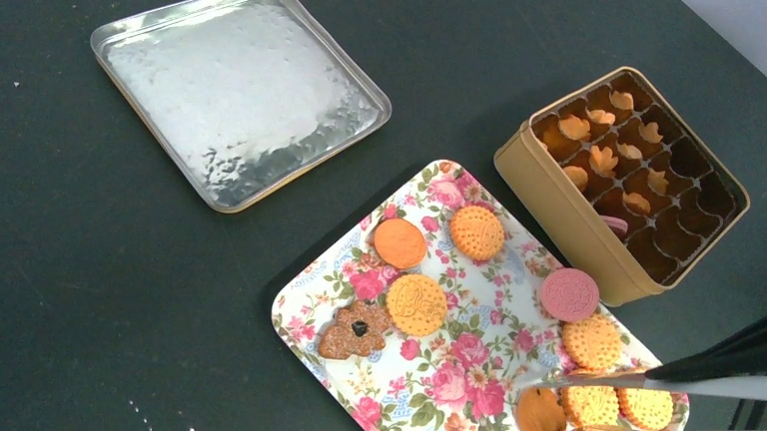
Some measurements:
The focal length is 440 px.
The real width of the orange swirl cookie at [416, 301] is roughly 47 mm.
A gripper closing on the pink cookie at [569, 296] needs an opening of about 45 mm.
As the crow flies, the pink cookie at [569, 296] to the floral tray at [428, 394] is 147 mm.
